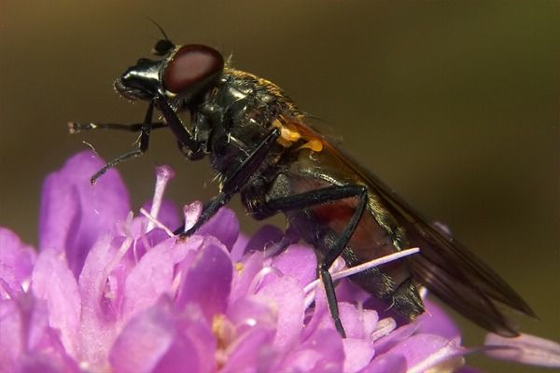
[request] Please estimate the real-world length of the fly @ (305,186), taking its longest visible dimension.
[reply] I'd guess 12 mm.
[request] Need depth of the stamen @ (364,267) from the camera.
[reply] That's 36 mm.
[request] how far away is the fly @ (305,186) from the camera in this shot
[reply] Its depth is about 37 mm.
